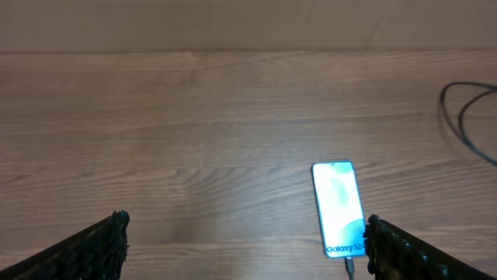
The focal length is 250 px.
**Question:** Looking at this frame, should the TCP go left to align with the phone at column 334, row 174?
**Answer:** nope

**Question:** how far till the fingertips are even with the phone at column 334, row 174
Report lengths in cm. Tell me briefly.
**Answer:** Still 30.7cm.

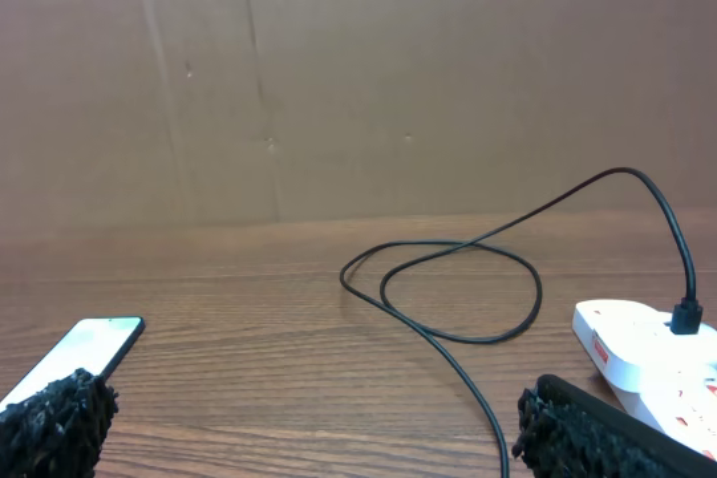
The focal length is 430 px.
**Question:** Looking at this frame, should the TCP go left to align with the connector at column 688, row 310?
**Answer:** nope

**Question:** how far till the fingertips are even with the phone at column 92, row 349
Report lengths in cm. Tell me briefly.
**Answer:** Still 25.0cm.

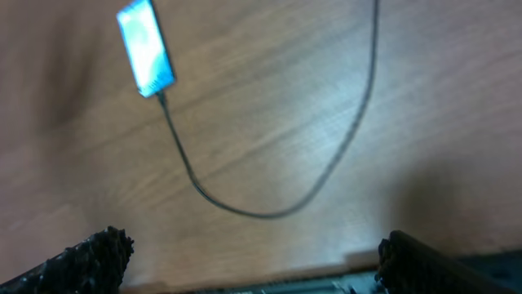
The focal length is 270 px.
**Question:** Looking at this frame, should the TCP go left to align with the phone at column 155, row 77?
**Answer:** yep

**Question:** how far till the fingertips are even with the phone at column 155, row 77
Report lengths in cm. Tell me briefly.
**Answer:** Still 37.3cm.

